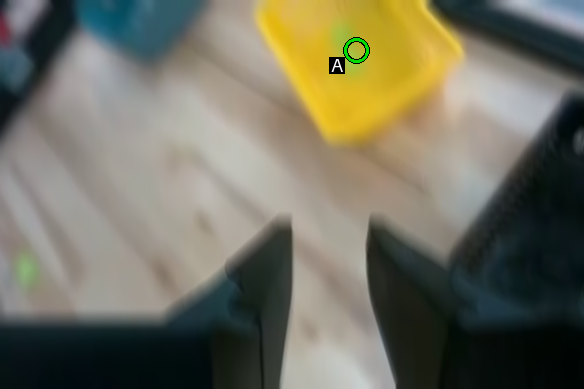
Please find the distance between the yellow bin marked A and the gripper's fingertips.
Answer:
28.1 cm
